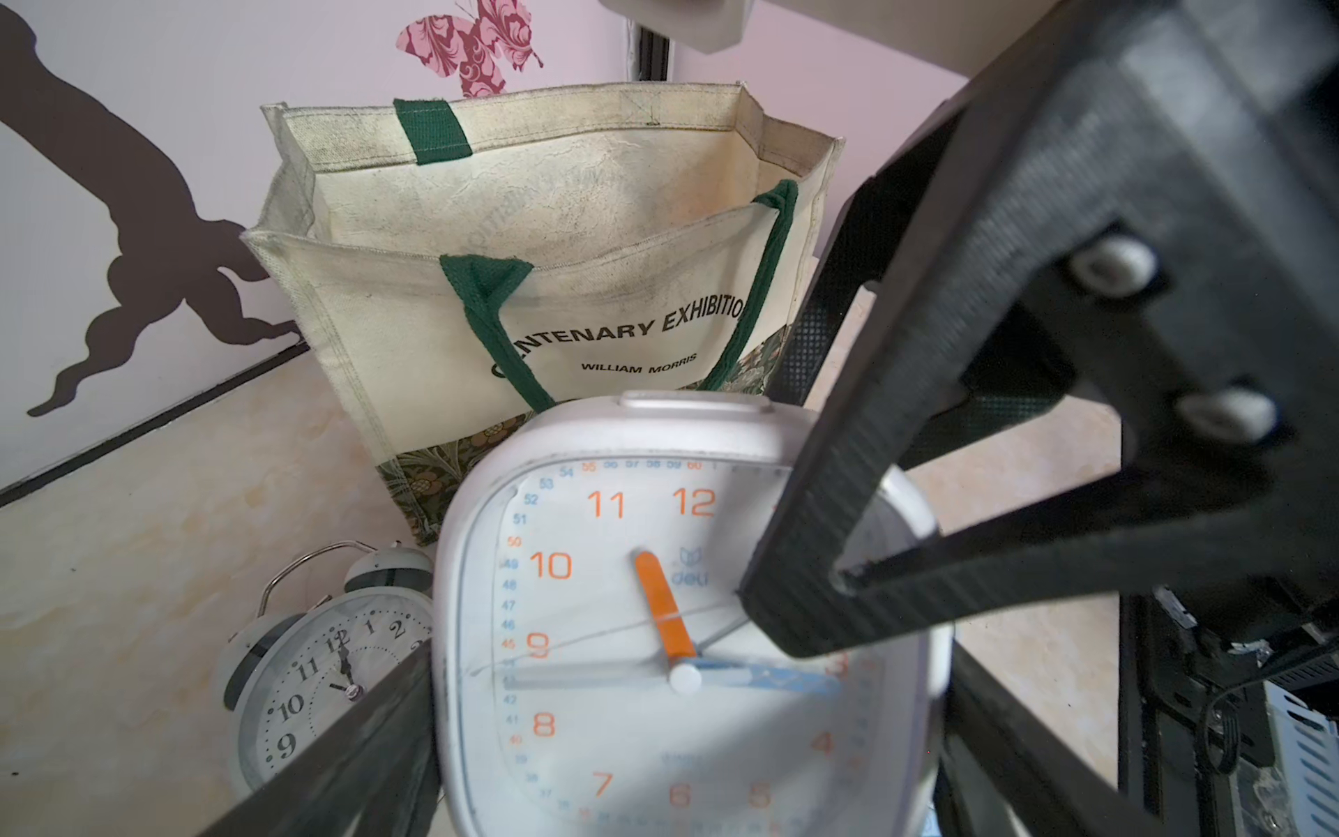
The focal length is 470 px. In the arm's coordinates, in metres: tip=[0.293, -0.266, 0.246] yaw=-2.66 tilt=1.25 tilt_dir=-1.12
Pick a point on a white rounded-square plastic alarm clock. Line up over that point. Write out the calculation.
White rounded-square plastic alarm clock: pixel (579, 726)
Where the gripper would land: (675, 665)
Gap right in the picture ≈ -0.017 m
Gap up in the picture ≈ -0.011 m
Picture right, in the arm's axes = (cos(yaw), sin(yaw)) = (cos(-2.66), sin(-2.66)) = (-0.886, -0.463)
Picture up, in the arm's axes = (-sin(yaw), cos(yaw)) = (0.463, -0.886)
Move = gap right × picture right + gap up × picture up = -0.017 × (-0.886, -0.463) + (-0.011) × (0.463, -0.886) = (0.010, 0.018) m
Goal = tip + move = (0.293, -0.266) + (0.010, 0.018) = (0.303, -0.248) m
Length of the move = √(0.010² + 0.018²) = 0.021 m
Already lined up (within 0.02 m)? 0.021 ≥ 0.02, so no
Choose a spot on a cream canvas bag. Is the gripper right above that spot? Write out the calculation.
Cream canvas bag: pixel (404, 341)
Where the gripper would land: (675, 665)
Gap right in the picture ≈ -0.132 m
Gap up in the picture ≈ 0.157 m
Picture right, in the arm's axes = (cos(yaw), sin(yaw)) = (cos(-2.66), sin(-2.66)) = (-0.886, -0.463)
Picture up, in the arm's axes = (-sin(yaw), cos(yaw)) = (0.463, -0.886)
Move = gap right × picture right + gap up × picture up = -0.132 × (-0.886, -0.463) + 0.157 × (0.463, -0.886) = (0.190, -0.078) m
Goal = tip + move = (0.293, -0.266) + (0.190, -0.078) = (0.483, -0.344) m
Length of the move = √(0.190² + (-0.078)²) = 0.205 m
Lined up (within 0.02 m)? 0.205 ≥ 0.02, so no
